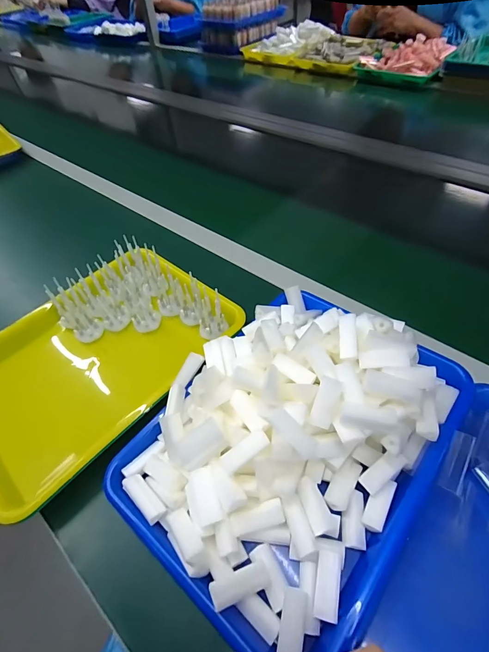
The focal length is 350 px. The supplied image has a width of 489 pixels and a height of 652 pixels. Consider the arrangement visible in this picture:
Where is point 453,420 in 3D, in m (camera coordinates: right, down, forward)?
(0.206, 0.093, 0.341)

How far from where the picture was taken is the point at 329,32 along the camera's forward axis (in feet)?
3.947

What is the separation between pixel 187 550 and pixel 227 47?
1594 mm

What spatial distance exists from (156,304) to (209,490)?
0.890ft

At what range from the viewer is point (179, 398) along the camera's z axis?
36.9cm

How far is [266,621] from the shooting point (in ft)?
0.886

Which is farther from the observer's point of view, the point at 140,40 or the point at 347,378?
the point at 140,40

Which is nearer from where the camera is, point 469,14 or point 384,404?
point 384,404

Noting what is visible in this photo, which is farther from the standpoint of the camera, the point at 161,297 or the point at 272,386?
the point at 161,297

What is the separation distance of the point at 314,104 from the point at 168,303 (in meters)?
1.561

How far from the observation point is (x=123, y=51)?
156.4 centimetres

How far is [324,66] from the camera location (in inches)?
42.64

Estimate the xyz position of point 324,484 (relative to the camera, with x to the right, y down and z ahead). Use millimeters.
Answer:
(75, 148, 322)

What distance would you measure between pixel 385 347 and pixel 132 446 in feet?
0.909

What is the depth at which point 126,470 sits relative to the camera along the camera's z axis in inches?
13.47

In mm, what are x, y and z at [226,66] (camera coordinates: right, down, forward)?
(-69, -1008, 1344)

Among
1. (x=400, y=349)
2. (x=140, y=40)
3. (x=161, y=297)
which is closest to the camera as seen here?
(x=400, y=349)

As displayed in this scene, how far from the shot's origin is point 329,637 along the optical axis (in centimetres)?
26.2

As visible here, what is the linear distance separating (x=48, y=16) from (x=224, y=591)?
8.569 feet

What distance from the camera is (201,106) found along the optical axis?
1.860m

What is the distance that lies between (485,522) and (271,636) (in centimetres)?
20.5

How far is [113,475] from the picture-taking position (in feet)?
1.121

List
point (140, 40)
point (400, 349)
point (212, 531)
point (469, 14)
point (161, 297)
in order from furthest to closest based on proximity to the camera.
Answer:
1. point (140, 40)
2. point (469, 14)
3. point (161, 297)
4. point (400, 349)
5. point (212, 531)
